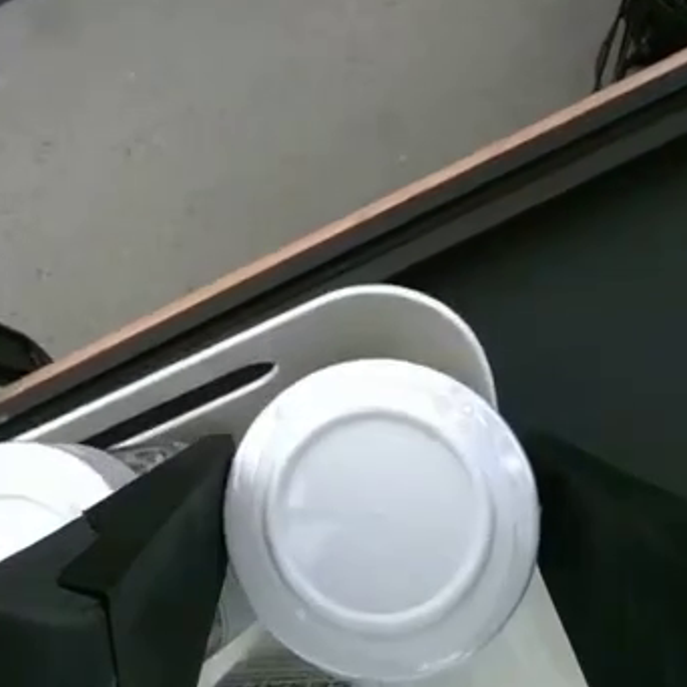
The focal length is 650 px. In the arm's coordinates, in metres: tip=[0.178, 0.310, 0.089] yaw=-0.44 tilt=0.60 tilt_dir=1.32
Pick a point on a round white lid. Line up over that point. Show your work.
Round white lid: pixel (382, 513)
Spot straight below the gripper: (376, 474)
Offset right in the image ≈ 0.002 m
Offset up in the image ≈ -0.007 m
Image right, in the arm's axes = (cos(yaw), sin(yaw)) = (cos(-0.44), sin(-0.44)) = (0.905, -0.426)
Image up, in the arm's axes = (-sin(yaw), cos(yaw)) = (0.426, 0.905)
Move = offset right × image right + offset up × image up = 0.002 × (0.905, -0.426) + (-0.007) × (0.426, 0.905) = (-0.001, -0.007) m
Goal = tip + move = (0.178, 0.310) + (-0.001, -0.007) = (0.177, 0.303) m
Distance to move = √((-0.001)² + (-0.007)²) = 0.007 m
Lined up already (within 0.02 m)? 0.007 < 0.02, so yes
